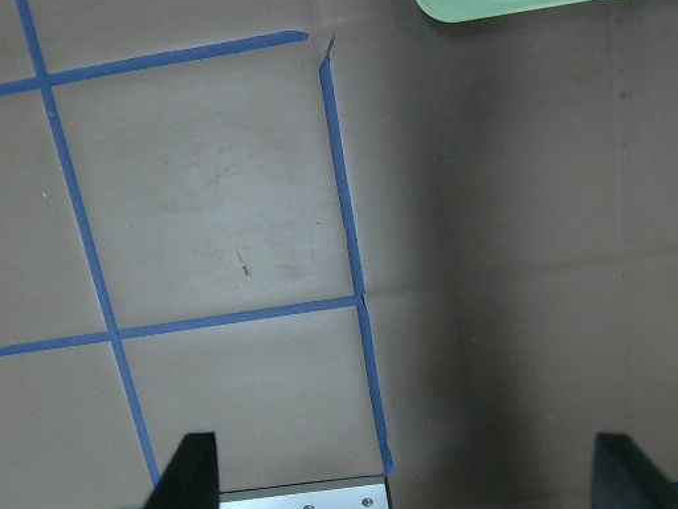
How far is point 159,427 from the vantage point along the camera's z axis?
62.3 centimetres

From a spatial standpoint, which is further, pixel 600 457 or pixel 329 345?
pixel 329 345

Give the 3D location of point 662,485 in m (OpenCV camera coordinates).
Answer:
(0.064, 0.046, 0.121)

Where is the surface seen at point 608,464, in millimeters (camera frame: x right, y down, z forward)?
(60, 47, 137)

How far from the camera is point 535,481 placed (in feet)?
2.047

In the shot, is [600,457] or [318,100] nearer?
[600,457]

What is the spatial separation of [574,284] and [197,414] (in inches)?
15.20

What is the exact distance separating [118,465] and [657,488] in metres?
0.618

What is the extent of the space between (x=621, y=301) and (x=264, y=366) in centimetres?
34.4

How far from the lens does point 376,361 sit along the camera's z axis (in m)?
0.594

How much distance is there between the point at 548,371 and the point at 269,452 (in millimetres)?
289

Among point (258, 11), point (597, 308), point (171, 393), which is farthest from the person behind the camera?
point (171, 393)

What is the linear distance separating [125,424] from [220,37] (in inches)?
15.33

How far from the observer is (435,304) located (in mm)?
577

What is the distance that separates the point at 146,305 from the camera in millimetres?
588

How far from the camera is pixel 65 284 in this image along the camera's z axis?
585mm

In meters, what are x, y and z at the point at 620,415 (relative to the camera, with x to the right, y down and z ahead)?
(0.276, 0.158, 0.600)

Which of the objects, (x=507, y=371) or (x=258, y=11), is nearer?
(x=258, y=11)

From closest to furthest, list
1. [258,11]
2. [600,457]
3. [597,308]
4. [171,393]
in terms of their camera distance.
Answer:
1. [600,457]
2. [258,11]
3. [597,308]
4. [171,393]

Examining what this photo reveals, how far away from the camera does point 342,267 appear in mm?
570

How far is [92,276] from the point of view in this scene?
0.582m

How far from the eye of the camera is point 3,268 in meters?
0.583

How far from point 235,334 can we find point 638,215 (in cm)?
38.8
